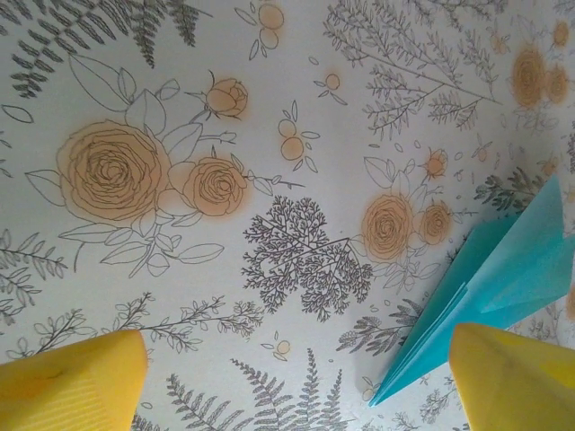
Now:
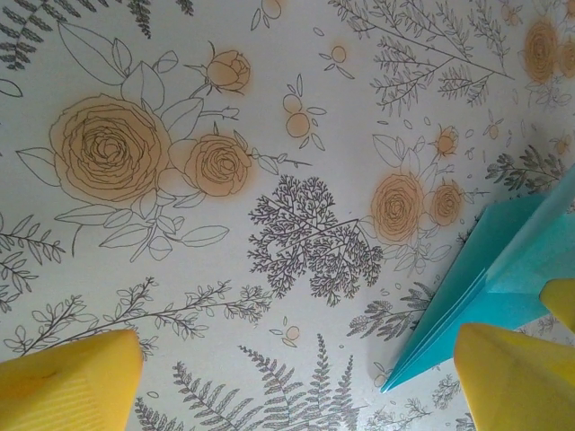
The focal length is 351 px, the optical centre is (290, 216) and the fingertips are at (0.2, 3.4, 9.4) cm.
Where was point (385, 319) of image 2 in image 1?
[374, 334]
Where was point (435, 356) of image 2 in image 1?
[423, 367]
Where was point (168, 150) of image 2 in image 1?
[168, 172]
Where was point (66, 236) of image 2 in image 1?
[69, 253]
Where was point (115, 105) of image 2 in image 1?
[119, 130]
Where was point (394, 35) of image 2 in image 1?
[386, 63]
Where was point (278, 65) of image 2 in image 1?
[274, 92]
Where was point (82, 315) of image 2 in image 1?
[81, 328]
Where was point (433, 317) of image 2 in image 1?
[421, 329]
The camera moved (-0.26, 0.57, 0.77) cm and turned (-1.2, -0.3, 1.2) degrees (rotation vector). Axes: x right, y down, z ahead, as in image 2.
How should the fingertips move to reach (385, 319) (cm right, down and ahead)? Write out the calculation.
Match in image 1: (374, 334)
Lens distortion: small
Corrected for the turn = (374, 334) rotated by (1.2, 0.3, -1.2) degrees = (378, 324)
Disparity in x = 378 - 385 = -7 px, too small to triangulate
Depth by eye ~ 20.6 cm
Right of the camera = (x - centre x) * depth / focal length = (385 - 290) * 20.6 / 351 = 5.6 cm
Down from the camera = (y - centre y) * depth / focal length = (319 - 216) * 20.6 / 351 = 6.0 cm
Offset = (right, down, depth) - fingertips = (5.6, 6.0, 20.6) - (0.2, 3.4, 9.4) = (5.4, 2.6, 11.2) cm
Between the fingers? no
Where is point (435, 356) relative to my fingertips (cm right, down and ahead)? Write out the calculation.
Match in image 1: (423, 367)
Lens distortion: small
Corrected for the turn = (423, 367) rotated by (1.2, 0.3, -1.2) degrees = (427, 356)
Disparity in x = 427 - 435 = -8 px, too small to triangulate
Depth by eye ~ 21.4 cm
Right of the camera = (x - centre x) * depth / focal length = (435 - 290) * 21.4 / 351 = 8.8 cm
Down from the camera = (y - centre y) * depth / focal length = (356 - 216) * 21.4 / 351 = 8.5 cm
Offset = (right, down, depth) - fingertips = (8.8, 8.5, 21.4) - (0.2, 3.4, 9.4) = (8.6, 5.1, 12.0) cm
Between the fingers? no
